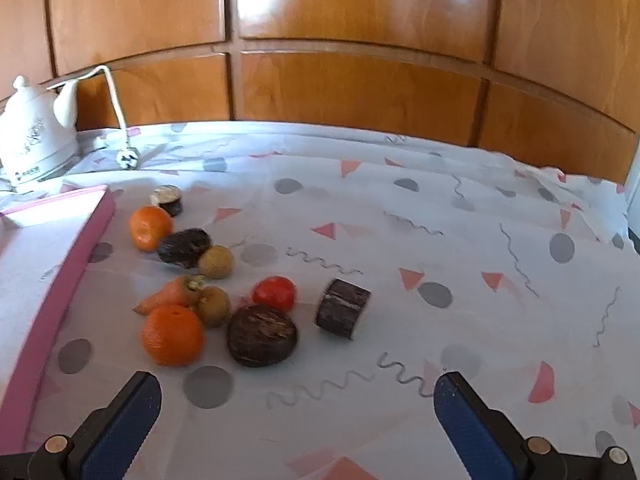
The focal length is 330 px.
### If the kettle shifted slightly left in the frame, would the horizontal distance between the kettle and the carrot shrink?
No

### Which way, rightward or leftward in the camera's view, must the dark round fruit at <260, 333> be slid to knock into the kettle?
Leftward

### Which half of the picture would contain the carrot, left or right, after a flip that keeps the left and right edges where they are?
Left

